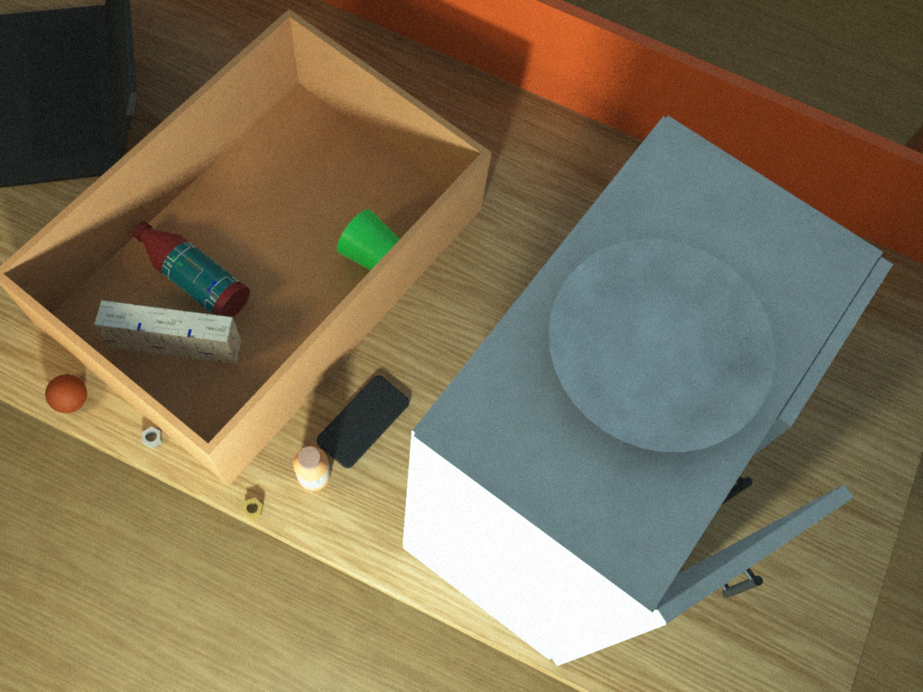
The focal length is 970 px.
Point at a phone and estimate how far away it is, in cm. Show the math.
Position in the image: (362, 421)
Opposite edges: (346, 406), (379, 437)
Size in the image = √((379 − 346)² + (437 − 406)²) = 45 px
Actual size ≈ 6.9 cm
Distance = focal length × actual size ÷ size in the image = 970 × 6.9 ÷ 45 = 148.7 cm
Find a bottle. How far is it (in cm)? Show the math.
Position in the image: (193, 271)
Opposite edges: (135, 226), (241, 309)
Size in the image = √((241 − 135)² + (309 − 226)²) = 135 px
Actual size ≈ 20.9 cm
Distance = focal length × actual size ÷ size in the image = 970 × 20.9 ÷ 135 = 150.2 cm
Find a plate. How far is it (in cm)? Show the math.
Position in the image: (661, 345)
Opposite edges: (549, 345), (774, 345)
Size in the image = 774 − 549 = 225 px
Actual size ≈ 20.8 cm
Distance = focal length × actual size ÷ size in the image = 970 × 20.8 ÷ 225 = 89.7 cm
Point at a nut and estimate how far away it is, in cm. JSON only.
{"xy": [151, 431], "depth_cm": 142.3}
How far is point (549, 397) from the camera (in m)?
0.885
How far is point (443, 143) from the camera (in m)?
1.500
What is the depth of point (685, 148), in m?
0.995
